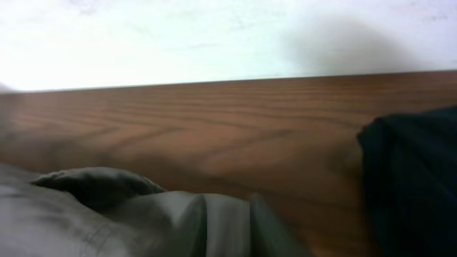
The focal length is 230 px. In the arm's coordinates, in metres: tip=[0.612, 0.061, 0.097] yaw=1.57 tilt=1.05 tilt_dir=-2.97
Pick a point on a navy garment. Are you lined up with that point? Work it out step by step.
Navy garment: pixel (408, 141)
Spot straight below the gripper: (265, 245)
Offset right in the image ≈ 0.096 m
Offset up in the image ≈ 0.042 m
Image right, in the arm's axes = (cos(yaw), sin(yaw)) = (cos(1.57), sin(1.57)) = (0.001, 1.000)
Image up, in the arm's axes = (-sin(yaw), cos(yaw)) = (-1.000, 0.001)
Move = offset right × image right + offset up × image up = 0.096 × (0.001, 1.000) + 0.042 × (-1.000, 0.001) = (-0.042, 0.096) m
Goal = tip + move = (0.612, 0.061) + (-0.042, 0.096) = (0.570, 0.157) m
Distance to move = √((-0.042)² + 0.096²) = 0.105 m
Lined up (within 0.02 m)? 0.105 ≥ 0.02, so no
